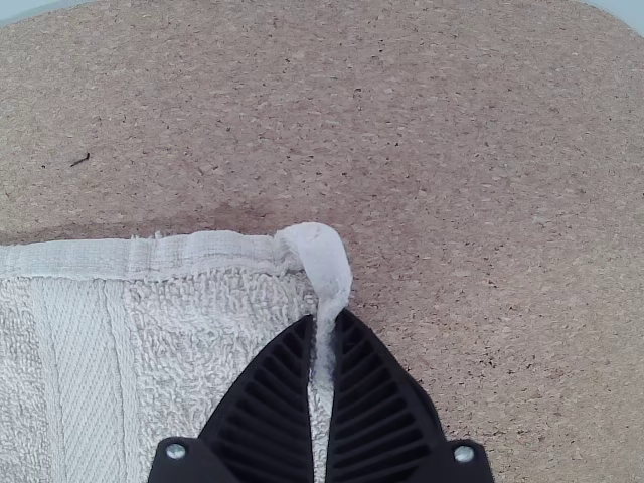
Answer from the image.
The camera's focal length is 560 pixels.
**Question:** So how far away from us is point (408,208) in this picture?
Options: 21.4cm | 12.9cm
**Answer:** 12.9cm

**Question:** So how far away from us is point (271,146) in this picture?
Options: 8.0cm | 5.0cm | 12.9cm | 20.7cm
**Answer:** 12.9cm

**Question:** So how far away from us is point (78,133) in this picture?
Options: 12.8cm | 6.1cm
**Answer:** 12.8cm

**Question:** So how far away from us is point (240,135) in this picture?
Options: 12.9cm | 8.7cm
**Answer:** 12.9cm

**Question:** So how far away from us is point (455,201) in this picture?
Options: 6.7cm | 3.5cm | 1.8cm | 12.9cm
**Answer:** 12.9cm

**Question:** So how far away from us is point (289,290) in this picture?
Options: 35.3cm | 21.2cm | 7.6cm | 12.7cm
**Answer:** 12.7cm

